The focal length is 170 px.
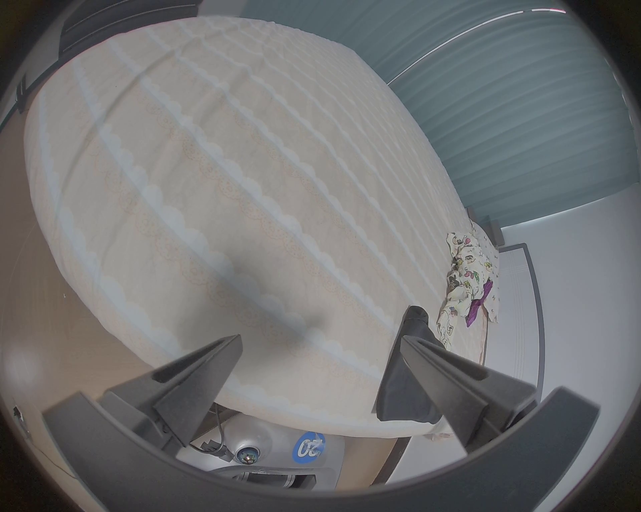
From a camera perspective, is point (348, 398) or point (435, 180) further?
point (435, 180)

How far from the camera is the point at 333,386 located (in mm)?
166

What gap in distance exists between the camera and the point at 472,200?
128.4cm

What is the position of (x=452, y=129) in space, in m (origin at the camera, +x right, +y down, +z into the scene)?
(1.041, -0.992, 0.944)

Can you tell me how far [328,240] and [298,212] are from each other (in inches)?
1.88

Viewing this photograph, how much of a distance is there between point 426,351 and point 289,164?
21.8 centimetres

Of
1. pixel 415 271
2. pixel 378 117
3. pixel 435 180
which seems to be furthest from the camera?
pixel 435 180

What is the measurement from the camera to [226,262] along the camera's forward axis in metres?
0.135

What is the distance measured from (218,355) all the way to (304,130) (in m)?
0.280

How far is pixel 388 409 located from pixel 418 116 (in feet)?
5.572

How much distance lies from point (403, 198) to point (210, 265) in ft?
1.277

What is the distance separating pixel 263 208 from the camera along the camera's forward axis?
0.540 ft

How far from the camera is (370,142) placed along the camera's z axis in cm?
33.4

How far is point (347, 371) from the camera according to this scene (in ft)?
0.590

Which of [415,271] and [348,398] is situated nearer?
[348,398]

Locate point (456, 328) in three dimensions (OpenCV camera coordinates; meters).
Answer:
(0.465, 0.245, 0.464)

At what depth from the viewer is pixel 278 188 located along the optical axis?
0.178 meters

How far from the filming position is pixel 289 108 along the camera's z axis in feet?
0.698

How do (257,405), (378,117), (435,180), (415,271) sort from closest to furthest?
(257,405), (415,271), (378,117), (435,180)

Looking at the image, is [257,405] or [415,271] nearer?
[257,405]

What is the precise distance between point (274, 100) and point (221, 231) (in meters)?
0.220

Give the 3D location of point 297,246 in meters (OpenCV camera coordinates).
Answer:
(-0.022, -0.010, 0.178)

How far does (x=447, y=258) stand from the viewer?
1.603 feet
